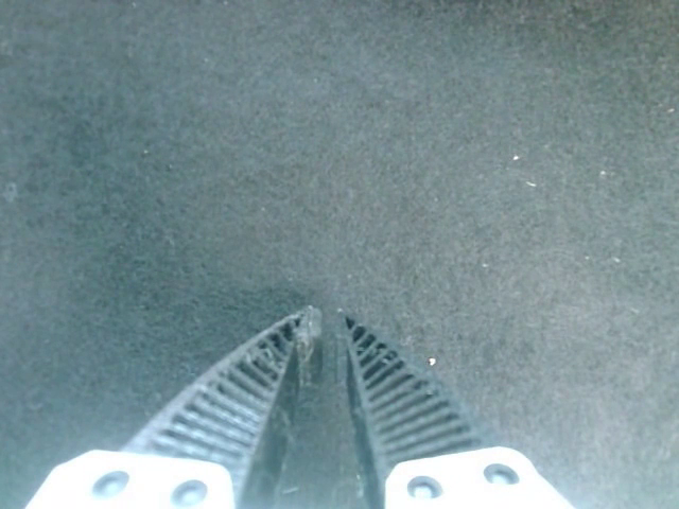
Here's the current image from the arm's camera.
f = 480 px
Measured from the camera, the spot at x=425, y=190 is 15.4 cm away.
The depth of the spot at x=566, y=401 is 14.3 cm.
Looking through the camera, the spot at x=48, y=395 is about 14.8 cm away.
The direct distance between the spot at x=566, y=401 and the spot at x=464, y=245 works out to 5.5 cm.
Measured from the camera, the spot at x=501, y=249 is 15.1 cm away.
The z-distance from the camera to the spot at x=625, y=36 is 15.5 cm.
